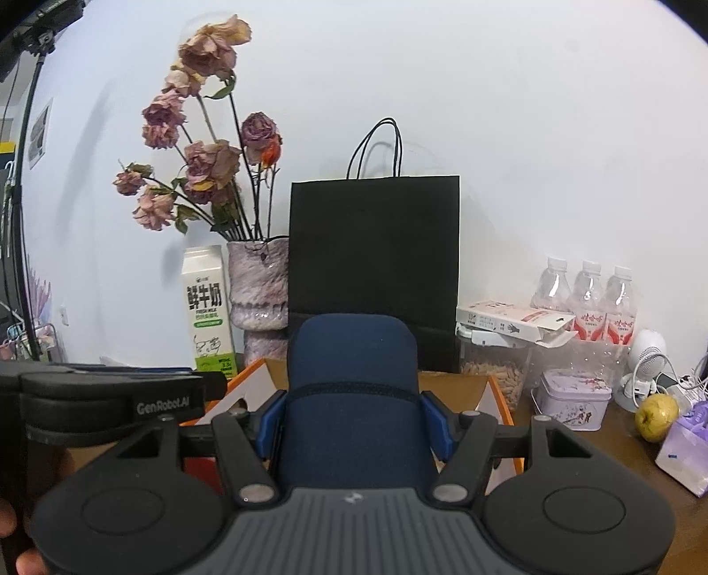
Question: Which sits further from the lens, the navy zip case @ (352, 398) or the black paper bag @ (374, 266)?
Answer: The black paper bag is more distant.

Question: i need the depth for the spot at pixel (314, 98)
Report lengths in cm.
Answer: Estimated at 50.9 cm.

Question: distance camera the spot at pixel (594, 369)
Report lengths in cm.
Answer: The camera is 41.5 cm from the spot at pixel (594, 369).

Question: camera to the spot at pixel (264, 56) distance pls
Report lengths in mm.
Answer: Maybe 509 mm.

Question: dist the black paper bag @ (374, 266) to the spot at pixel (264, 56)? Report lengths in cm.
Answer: 53.2 cm or so.

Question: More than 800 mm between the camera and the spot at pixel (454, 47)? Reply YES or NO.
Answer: NO.

